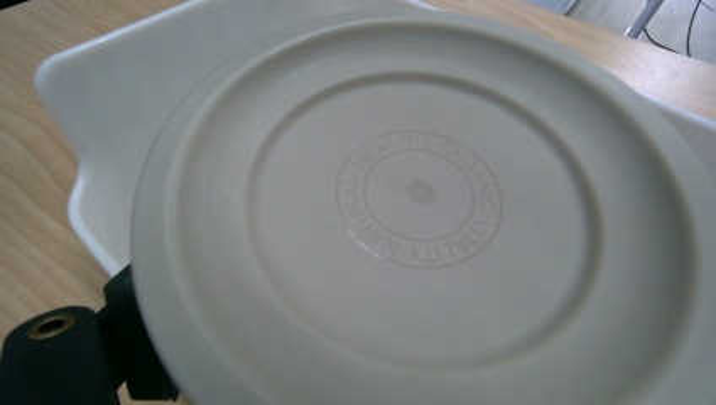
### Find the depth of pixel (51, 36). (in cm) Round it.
~29 cm

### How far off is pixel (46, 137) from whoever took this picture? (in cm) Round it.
~22 cm

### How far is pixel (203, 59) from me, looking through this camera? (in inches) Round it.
~6 in

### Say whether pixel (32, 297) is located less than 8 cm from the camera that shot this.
no

